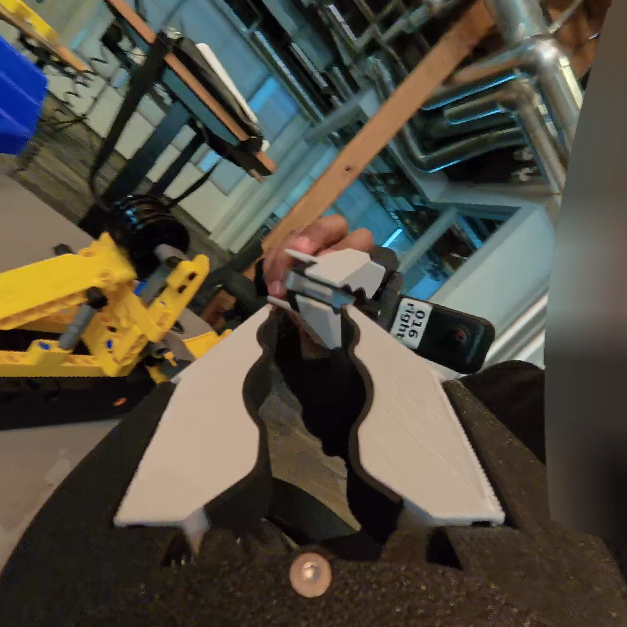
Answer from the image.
**Question:** Does the point at column 150, row 219 or the point at column 355, row 141 sit farther from the camera?
**Answer:** The point at column 355, row 141

**Question:** the depth at the point at column 227, row 383?
**Answer:** ~9 centimetres

**Question:** What's the z-distance of the point at column 16, row 27 from the camera?
**Answer:** ~281 centimetres

